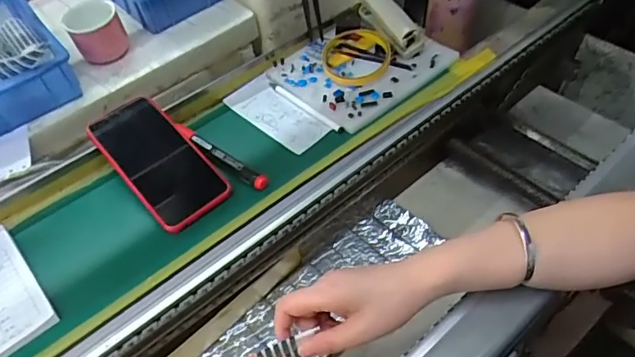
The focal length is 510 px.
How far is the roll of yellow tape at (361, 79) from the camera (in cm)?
62.2
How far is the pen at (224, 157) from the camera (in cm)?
53.9
